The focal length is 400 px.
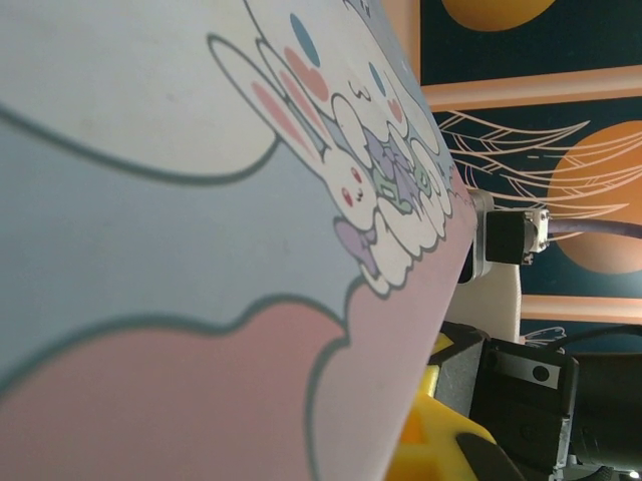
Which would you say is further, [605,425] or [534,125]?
[534,125]

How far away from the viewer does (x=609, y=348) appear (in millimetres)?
590

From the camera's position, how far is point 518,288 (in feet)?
0.61

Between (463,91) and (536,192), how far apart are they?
0.647 feet

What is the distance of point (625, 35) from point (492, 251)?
1.927ft

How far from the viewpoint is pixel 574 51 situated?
1.866 ft

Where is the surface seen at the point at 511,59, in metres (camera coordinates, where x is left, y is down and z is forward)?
(-0.290, -0.277, 0.593)

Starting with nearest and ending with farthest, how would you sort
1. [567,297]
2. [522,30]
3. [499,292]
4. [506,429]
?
[506,429]
[499,292]
[522,30]
[567,297]

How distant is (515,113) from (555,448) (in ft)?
1.90

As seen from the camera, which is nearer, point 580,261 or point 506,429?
point 506,429

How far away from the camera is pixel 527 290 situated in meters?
0.67

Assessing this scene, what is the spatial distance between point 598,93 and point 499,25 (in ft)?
0.58

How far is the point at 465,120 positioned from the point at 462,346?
569 mm

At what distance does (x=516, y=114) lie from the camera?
1.997 ft

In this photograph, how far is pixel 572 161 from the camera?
0.60 meters

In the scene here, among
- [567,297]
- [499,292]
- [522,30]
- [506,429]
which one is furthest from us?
[567,297]

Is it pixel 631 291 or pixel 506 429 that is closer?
pixel 506 429

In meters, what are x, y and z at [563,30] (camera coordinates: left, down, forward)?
(-0.352, -0.307, 0.567)

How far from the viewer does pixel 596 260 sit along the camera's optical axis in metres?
0.63

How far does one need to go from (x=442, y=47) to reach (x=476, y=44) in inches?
1.97

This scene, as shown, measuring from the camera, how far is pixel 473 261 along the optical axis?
17.7 cm

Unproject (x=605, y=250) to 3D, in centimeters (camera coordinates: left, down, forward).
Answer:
(-45.1, 1.1, 61.8)

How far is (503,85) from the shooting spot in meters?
0.60
